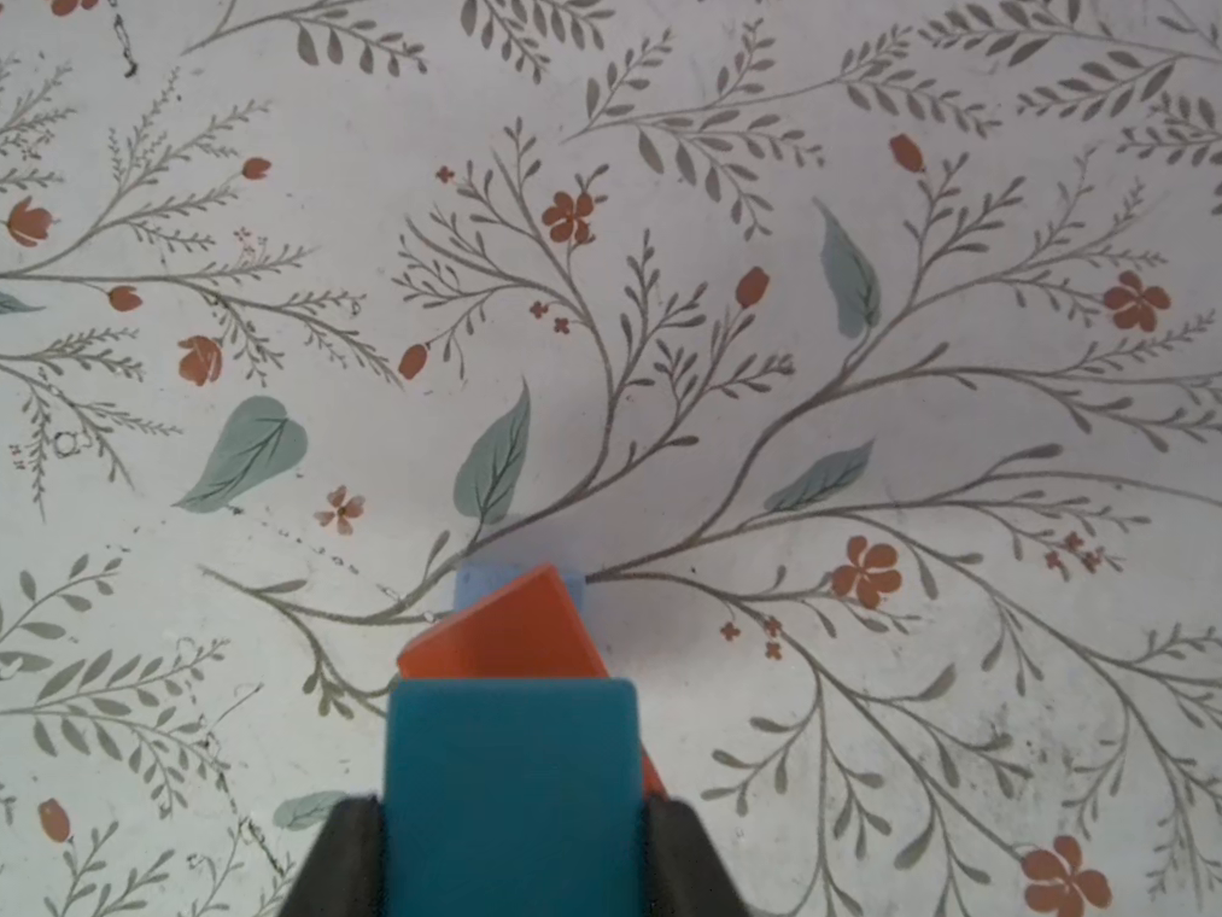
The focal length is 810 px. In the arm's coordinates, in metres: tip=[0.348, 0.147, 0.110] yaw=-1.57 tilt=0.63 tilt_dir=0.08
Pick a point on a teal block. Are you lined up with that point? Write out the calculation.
Teal block: at (514, 837)
Spot straight below the gripper: (506, 849)
Gap right in the picture ≈ 0.002 m
Gap up in the picture ≈ 0.004 m
Picture right, in the arm's axes = (cos(yaw), sin(yaw)) = (cos(-1.57), sin(-1.57)) = (0.001, -1.000)
Picture up, in the arm's axes = (-sin(yaw), cos(yaw)) = (1.000, 0.001)
Move = gap right * picture right + gap up * picture up = 0.002 * (0.001, -1.000) + 0.004 * (1.000, 0.001) = (0.004, -0.002) m
Goal = tip + move = (0.348, 0.147) + (0.004, -0.002) = (0.352, 0.145) m
Distance to move = sqrt(0.004^2 + (-0.002)^2) = 0.004 m
Lined up (within 0.02 m)? 0.004 < 0.02, so yes
